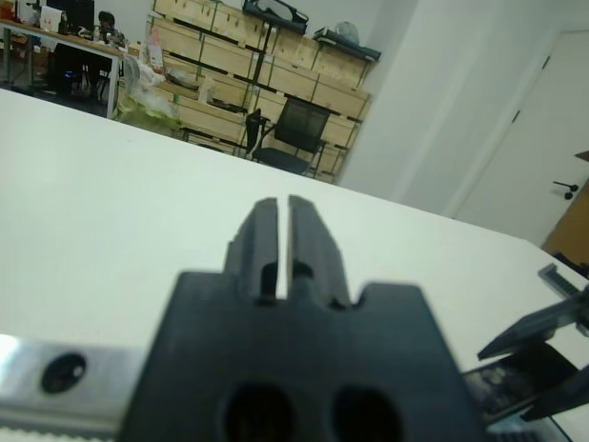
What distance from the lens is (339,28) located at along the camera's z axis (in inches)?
107.43

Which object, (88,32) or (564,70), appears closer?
(564,70)

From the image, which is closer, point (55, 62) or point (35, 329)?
point (35, 329)

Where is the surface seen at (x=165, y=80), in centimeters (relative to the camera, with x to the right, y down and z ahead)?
(-115.5, -125.8, 247.8)

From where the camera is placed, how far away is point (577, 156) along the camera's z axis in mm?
1903

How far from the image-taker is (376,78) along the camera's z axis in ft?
8.608

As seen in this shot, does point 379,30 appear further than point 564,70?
Yes

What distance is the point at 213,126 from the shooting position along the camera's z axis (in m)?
2.571

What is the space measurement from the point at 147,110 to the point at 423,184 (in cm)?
251.5

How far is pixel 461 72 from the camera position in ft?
8.109

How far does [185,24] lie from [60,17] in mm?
1139

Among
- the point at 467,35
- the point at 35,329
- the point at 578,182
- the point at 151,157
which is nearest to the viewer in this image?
the point at 35,329

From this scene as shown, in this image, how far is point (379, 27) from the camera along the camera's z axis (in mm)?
2776

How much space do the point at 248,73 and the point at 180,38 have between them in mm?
686

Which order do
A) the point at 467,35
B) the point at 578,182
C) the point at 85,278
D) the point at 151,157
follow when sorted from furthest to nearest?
the point at 467,35, the point at 578,182, the point at 151,157, the point at 85,278

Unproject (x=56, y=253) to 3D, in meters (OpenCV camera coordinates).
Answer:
(-0.185, 0.026, 0.208)

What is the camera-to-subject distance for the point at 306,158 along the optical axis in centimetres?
268.4

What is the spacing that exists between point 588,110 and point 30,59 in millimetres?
4981

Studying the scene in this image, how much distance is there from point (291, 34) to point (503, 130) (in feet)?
6.964

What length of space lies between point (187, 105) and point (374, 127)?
170.5 cm

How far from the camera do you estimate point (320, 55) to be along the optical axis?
2.712m

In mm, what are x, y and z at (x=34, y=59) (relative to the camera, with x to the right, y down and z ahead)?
(-2810, -1755, 2854)

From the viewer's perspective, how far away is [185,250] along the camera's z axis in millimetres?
268
